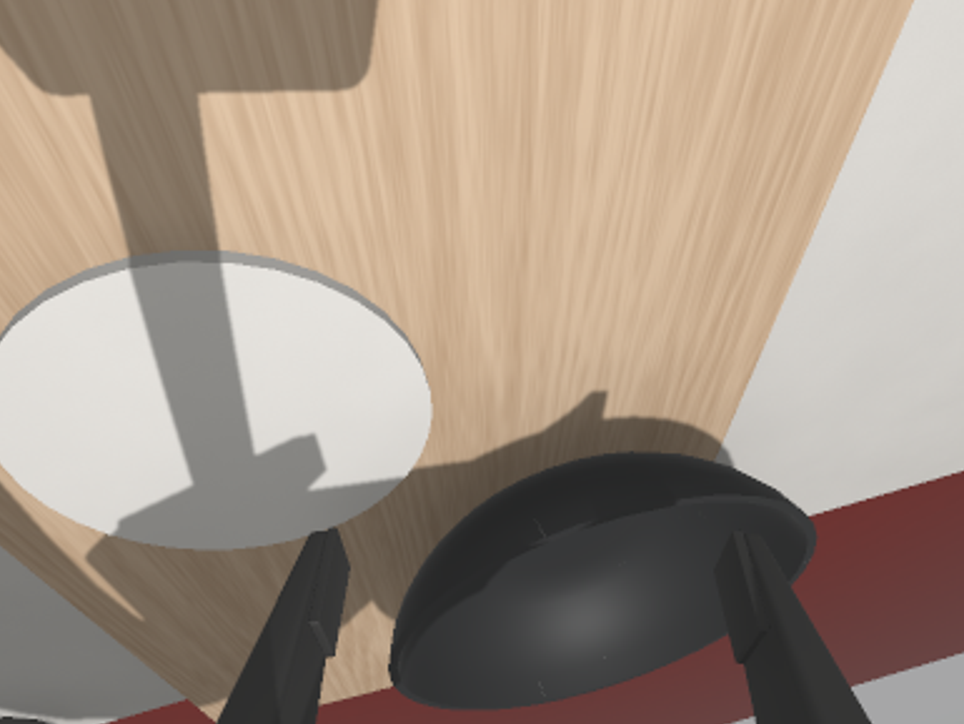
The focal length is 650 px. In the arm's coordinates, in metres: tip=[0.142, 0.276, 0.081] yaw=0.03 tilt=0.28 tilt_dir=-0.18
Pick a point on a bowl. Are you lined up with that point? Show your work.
Bowl: pixel (584, 579)
Where the gripper would land: (468, 366)
Offset right in the image ≈ 0.043 m
Offset up in the image ≈ -0.129 m
Image right, in the arm's axes = (cos(yaw), sin(yaw)) = (cos(0.03), sin(0.03)) = (1.000, 0.030)
Image up, in the arm's axes = (-sin(yaw), cos(yaw)) = (-0.030, 1.000)
Move = offset right × image right + offset up × image up = 0.043 × (1.000, 0.030) + (-0.129) × (-0.030, 1.000) = (0.047, -0.128) m
Target = tip + move = (0.142, 0.276) + (0.047, -0.128) = (0.189, 0.148) m
Length of the move = √(0.047² + (-0.128)²) = 0.136 m
Lined up (within 0.02 m)? 0.136 ≥ 0.02, so no
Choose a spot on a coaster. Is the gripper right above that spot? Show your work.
Coaster: pixel (204, 399)
Where the gripper would land: (468, 366)
Offset right in the image ≈ -0.064 m
Offset up in the image ≈ 0.010 m, after correcting for the viewing angle (in raw pixels, the point is below the landing spot)
Image right, in the arm's axes = (cos(yaw), sin(yaw)) = (cos(0.03), sin(0.03)) = (1.000, 0.030)
Image up, in the arm's axes = (-sin(yaw), cos(yaw)) = (-0.030, 1.000)
Move = offset right × image right + offset up × image up = -0.064 × (1.000, 0.030) + 0.010 × (-0.030, 1.000) = (-0.064, 0.008) m
Target = tip + move = (0.142, 0.276) + (-0.064, 0.008) = (0.078, 0.284) m
Length of the move = √((-0.064)² + 0.008²) = 0.064 m
Lined up (within 0.02 m)? 0.064 ≥ 0.02, so no
